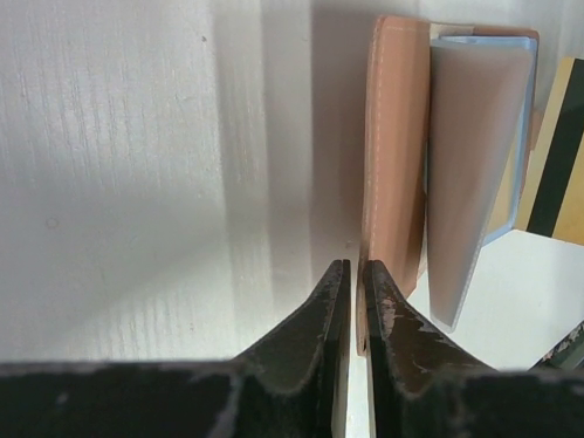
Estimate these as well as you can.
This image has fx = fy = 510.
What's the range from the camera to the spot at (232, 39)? 14 centimeters.
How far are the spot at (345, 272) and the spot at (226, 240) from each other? 5 centimeters.
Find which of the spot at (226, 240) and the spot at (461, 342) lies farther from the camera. The spot at (461, 342).
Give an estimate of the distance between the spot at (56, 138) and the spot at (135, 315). 5 centimeters.
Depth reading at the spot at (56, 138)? 12 centimeters.
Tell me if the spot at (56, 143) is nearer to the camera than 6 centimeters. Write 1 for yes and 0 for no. 0
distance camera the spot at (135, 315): 15 centimeters.
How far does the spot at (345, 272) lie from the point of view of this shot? 13 centimeters.
